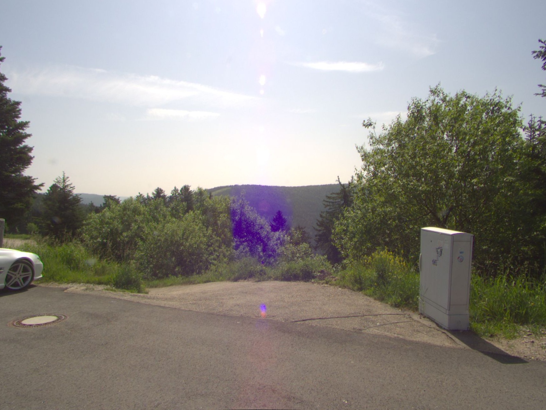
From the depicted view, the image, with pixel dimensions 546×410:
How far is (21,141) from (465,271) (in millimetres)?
20333

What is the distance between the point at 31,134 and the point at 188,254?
11778mm

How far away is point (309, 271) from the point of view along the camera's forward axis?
8.51 metres

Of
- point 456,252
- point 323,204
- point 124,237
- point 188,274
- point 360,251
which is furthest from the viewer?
point 323,204

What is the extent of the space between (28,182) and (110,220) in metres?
5.96

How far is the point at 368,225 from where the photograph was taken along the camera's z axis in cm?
1191

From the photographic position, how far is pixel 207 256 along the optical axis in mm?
14891

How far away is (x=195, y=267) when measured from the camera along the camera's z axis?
15000 mm

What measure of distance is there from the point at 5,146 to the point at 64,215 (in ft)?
40.3

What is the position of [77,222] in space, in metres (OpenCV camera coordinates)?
(-16.37, 1.44, 27.43)

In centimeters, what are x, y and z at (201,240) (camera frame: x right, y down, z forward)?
(-325, 153, 1502)

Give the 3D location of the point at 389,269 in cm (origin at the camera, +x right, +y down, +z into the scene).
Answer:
(240, 128, 697)

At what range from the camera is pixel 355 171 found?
41.7ft

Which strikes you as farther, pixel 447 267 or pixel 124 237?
pixel 124 237

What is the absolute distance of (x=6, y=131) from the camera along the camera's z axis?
17.6m

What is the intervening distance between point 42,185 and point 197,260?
36.9 ft

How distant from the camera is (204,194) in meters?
18.9

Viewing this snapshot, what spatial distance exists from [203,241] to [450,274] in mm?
11830

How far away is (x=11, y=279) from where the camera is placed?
21.9 ft

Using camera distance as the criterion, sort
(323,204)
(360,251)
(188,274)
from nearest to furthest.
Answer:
1. (360,251)
2. (188,274)
3. (323,204)

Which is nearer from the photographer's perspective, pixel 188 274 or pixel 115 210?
pixel 188 274

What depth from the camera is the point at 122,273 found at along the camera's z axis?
797cm

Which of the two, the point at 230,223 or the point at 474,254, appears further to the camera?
the point at 230,223
